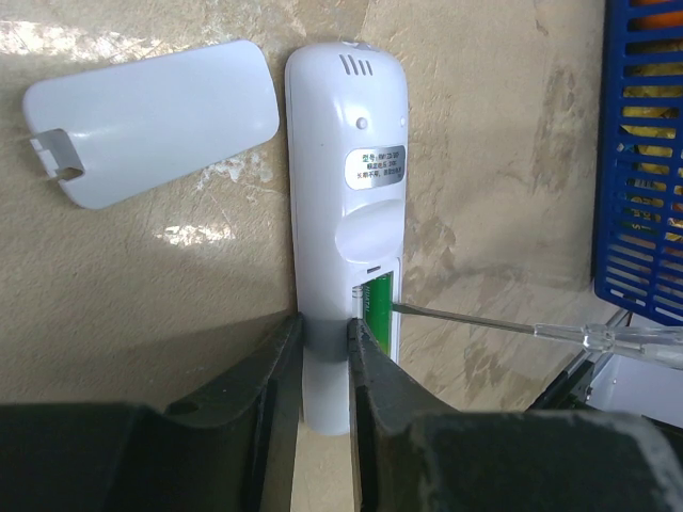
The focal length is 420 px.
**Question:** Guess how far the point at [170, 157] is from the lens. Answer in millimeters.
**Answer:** Somewhere near 98 millimeters.

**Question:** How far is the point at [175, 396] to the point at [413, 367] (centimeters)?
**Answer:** Approximately 13.1 centimeters.

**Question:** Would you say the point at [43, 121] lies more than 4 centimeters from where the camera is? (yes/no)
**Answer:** Yes

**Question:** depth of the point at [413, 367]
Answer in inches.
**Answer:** Roughly 8.7 inches from the viewpoint.

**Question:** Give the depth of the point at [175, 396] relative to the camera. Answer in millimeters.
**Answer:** Roughly 125 millimeters from the viewpoint.

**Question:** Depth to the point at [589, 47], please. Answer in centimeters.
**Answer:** About 27.8 centimeters from the camera.

